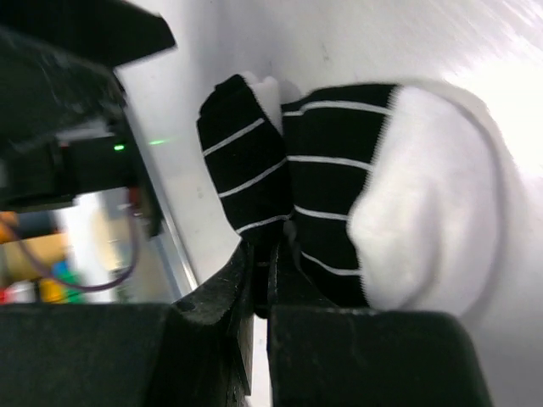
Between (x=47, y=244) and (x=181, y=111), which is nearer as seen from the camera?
(x=181, y=111)

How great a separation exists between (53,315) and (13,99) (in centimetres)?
9.0

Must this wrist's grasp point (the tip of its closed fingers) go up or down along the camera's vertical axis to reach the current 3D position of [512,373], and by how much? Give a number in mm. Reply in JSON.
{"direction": "down", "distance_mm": 27}

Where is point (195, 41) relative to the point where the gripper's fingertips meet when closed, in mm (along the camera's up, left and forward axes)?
(115, 44, 49)

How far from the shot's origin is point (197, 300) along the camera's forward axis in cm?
7.7

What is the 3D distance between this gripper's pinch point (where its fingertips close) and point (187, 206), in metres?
0.15

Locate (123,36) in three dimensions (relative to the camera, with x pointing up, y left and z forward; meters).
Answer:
(0.073, 0.069, 0.146)

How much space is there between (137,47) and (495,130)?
0.14 metres

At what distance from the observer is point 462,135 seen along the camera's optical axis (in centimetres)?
7.9

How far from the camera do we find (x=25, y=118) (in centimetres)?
9.7

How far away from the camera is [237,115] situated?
124 mm

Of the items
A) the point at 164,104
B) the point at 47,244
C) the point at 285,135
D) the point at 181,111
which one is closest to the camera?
the point at 285,135

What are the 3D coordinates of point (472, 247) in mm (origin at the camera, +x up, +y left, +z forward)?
(-11, -48, 82)

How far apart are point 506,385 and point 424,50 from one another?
92 millimetres

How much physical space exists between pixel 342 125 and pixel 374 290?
1.90 inches

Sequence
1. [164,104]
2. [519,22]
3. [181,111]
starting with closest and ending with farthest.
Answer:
[519,22]
[181,111]
[164,104]

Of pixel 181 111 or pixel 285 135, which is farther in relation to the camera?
pixel 181 111

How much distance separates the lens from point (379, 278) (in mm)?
92

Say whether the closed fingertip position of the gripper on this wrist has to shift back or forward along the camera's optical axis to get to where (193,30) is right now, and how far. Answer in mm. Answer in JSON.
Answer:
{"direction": "forward", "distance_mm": 49}

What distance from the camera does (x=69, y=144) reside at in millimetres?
351

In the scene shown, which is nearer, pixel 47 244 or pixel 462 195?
pixel 462 195

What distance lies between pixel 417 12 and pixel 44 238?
2.57 metres

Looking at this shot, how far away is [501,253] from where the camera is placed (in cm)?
8.3

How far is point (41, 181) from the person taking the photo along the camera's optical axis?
0.33m

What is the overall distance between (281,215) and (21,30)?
5.46 inches

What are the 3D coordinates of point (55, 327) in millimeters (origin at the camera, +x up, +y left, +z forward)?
(-12, 22, 32)

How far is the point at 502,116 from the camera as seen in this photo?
76 mm
